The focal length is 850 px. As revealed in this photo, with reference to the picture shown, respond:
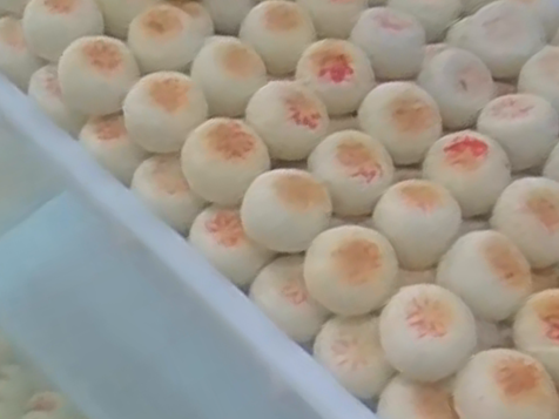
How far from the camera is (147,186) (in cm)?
48.4

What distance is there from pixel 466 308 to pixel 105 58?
0.813 feet

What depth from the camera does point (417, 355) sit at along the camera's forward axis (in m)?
0.417

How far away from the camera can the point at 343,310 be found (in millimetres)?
440

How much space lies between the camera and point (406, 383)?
42.9 cm

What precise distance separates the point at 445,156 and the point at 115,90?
0.635ft

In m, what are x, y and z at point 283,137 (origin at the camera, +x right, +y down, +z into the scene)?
(0.002, -0.041, 0.485)

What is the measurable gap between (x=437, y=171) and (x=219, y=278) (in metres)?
0.139

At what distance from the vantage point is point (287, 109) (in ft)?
1.590

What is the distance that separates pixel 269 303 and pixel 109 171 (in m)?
0.125

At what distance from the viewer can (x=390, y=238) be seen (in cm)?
45.0

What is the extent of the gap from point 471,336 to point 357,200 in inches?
3.93

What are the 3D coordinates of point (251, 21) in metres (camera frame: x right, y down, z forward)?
(-0.018, -0.118, 0.536)

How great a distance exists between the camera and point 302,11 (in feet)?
1.796

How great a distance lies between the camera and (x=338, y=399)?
0.424m

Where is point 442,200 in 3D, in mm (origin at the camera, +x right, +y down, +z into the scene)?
(87, -5, 457)

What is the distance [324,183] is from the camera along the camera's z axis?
0.467 meters

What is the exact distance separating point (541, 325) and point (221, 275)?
166 millimetres
